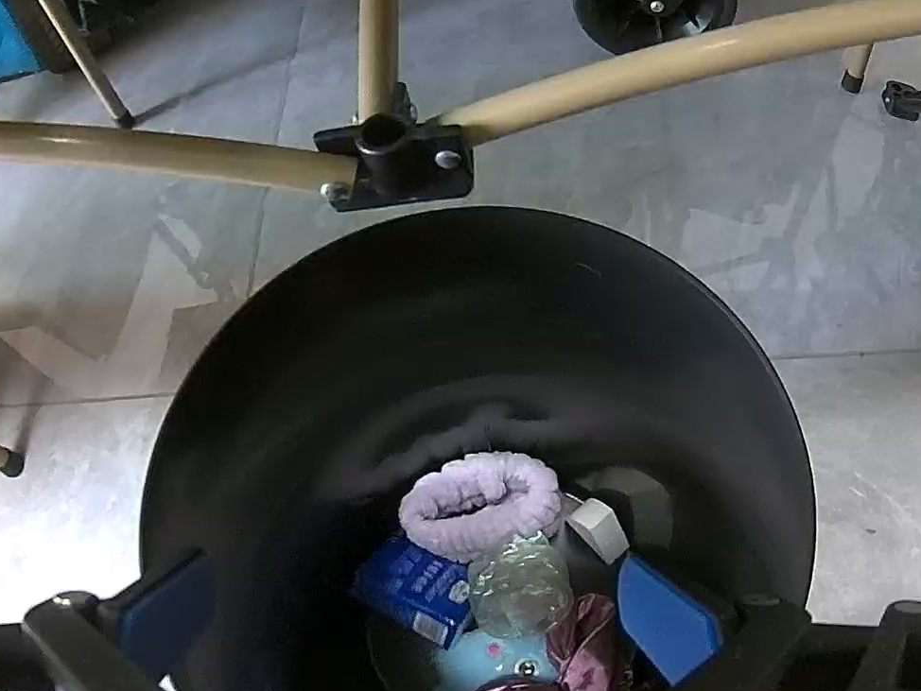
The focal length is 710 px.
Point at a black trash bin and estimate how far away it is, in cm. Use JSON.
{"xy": [473, 327], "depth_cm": 31.1}
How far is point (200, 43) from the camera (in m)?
0.792
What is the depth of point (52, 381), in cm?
60.2
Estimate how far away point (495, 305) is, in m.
0.297
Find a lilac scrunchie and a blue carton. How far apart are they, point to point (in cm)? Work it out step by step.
Lilac scrunchie: pixel (479, 502), depth ~ 43.9 cm
Blue carton: pixel (413, 586), depth ~ 42.9 cm
Offset in the image plane ~ 6.7 cm
Depth offset = 43.9 - 42.9 = 1.0 cm
Straight-line distance = sqrt(offset in the image plane**2 + depth offset**2) = sqrt(6.7**2 + 1.0**2) = 6.8 cm
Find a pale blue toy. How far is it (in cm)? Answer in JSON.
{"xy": [495, 662], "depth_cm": 40.3}
